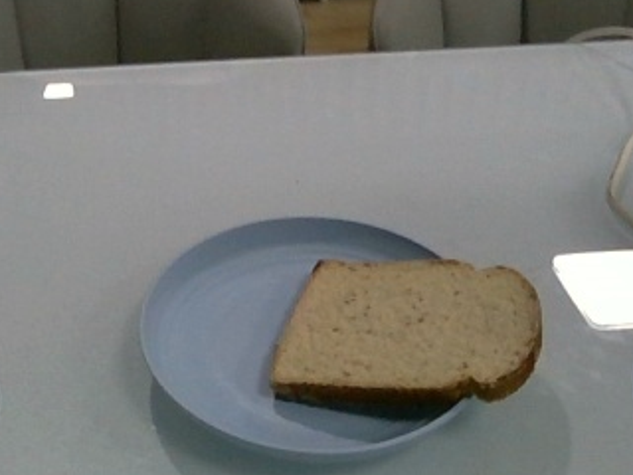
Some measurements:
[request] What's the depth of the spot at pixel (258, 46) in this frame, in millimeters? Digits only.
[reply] 919
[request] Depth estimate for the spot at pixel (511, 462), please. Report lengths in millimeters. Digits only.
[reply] 416
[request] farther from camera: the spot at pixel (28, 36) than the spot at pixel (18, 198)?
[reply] Yes
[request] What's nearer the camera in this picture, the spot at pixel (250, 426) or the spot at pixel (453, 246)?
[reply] spot at pixel (250, 426)
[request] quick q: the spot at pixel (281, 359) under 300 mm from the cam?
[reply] No
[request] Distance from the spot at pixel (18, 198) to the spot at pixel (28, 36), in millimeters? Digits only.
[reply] 452
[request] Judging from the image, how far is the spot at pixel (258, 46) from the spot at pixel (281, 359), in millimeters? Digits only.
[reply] 570
